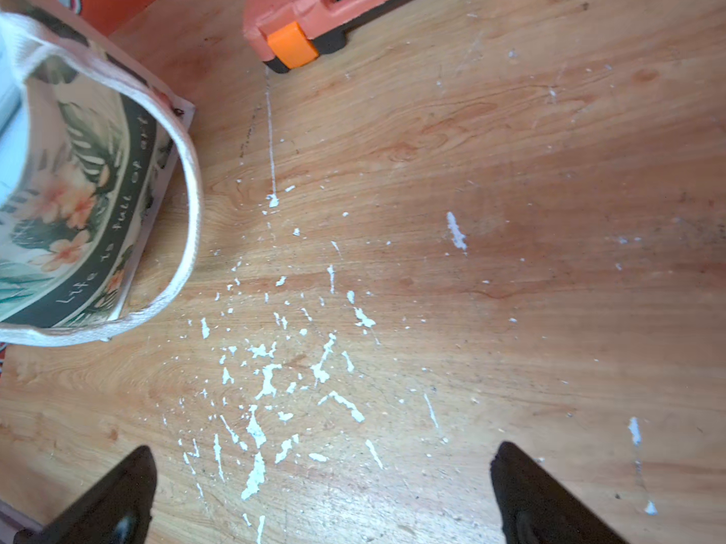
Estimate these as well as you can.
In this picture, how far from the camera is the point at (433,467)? 9.1 in.
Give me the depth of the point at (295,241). 12.2 in.
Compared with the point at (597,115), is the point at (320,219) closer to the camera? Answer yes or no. No.
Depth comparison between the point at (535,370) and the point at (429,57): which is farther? The point at (429,57).
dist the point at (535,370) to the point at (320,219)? 7.5 in.
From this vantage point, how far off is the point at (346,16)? 11.2 in.
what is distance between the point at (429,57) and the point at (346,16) 3.0 in.
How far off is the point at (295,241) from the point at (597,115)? 9.1 in.
